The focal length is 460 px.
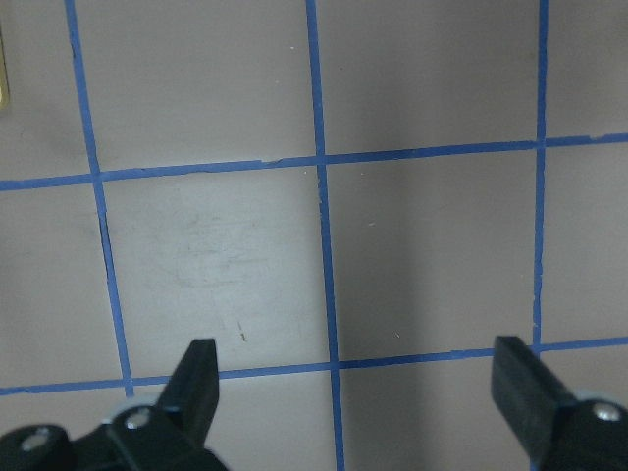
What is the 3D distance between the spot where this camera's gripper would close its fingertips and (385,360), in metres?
0.402

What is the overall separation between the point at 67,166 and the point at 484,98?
1.463ft

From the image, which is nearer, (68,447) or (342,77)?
(68,447)

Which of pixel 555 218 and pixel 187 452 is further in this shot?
pixel 555 218

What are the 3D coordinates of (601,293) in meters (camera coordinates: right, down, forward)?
(0.326, 0.070, 0.535)

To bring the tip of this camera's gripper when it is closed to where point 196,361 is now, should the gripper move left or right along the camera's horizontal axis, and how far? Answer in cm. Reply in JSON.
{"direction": "left", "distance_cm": 4.6}

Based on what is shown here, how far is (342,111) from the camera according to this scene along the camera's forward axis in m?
0.483

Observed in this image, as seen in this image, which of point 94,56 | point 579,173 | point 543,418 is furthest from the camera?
point 579,173

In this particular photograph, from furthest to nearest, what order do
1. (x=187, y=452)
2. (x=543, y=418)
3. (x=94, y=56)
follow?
(x=94, y=56)
(x=543, y=418)
(x=187, y=452)

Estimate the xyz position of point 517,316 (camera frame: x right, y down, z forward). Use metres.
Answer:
(0.228, 0.097, 0.536)

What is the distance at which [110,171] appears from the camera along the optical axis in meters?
0.485

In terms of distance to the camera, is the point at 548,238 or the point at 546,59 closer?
the point at 546,59

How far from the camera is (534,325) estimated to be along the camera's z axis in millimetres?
539

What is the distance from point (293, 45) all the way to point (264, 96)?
59 millimetres

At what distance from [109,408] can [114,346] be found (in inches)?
3.10

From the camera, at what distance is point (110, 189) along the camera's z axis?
48.9cm

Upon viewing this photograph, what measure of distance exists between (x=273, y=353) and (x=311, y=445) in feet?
0.424

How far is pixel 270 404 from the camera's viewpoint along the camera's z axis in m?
0.545

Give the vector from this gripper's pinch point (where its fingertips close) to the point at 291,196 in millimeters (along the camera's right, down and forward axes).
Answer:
(-44, -79, 339)

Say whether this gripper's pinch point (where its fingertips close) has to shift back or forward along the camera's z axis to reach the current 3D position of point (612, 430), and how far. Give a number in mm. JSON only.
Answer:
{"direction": "back", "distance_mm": 67}

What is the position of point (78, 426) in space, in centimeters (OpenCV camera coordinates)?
(-28.8, 22.8, 54.1)

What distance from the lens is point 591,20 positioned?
47.5cm

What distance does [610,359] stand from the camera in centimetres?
55.2

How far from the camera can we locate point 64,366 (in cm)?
52.6

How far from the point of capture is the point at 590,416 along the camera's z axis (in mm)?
97

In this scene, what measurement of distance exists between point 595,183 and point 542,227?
0.245 ft

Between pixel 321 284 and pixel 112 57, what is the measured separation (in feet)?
1.053
